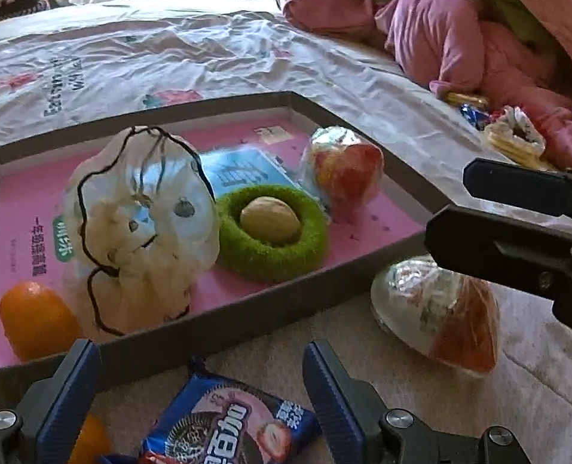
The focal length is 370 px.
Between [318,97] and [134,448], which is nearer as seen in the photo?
[134,448]

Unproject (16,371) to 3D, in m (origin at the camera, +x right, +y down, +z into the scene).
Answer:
(-0.104, 0.056, 0.109)

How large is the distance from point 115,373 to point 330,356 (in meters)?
0.095

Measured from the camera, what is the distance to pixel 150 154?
0.171m

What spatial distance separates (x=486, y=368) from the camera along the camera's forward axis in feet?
0.494

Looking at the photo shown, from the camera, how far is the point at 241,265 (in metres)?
0.196

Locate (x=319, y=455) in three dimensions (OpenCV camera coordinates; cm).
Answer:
(1.9, 9.3, 13.5)

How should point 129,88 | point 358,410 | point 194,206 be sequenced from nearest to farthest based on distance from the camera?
point 358,410 < point 194,206 < point 129,88

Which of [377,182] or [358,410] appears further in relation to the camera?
[377,182]

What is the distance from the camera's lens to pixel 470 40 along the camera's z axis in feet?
1.834

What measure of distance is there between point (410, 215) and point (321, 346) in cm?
18.8

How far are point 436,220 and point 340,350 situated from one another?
0.322ft

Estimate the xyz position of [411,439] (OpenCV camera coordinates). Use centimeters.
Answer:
(3.0, 4.5, 7.0)

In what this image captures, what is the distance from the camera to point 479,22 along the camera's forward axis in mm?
570

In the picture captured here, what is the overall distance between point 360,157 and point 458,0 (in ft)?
1.991

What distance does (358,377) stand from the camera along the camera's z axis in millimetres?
166

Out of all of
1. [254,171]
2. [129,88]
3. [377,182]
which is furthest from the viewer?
[129,88]

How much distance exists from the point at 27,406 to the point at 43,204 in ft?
0.689

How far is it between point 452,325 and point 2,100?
52.5 cm

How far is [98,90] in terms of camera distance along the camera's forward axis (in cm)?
39.9

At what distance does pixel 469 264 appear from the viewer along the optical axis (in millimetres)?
99

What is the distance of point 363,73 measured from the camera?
1.828 ft
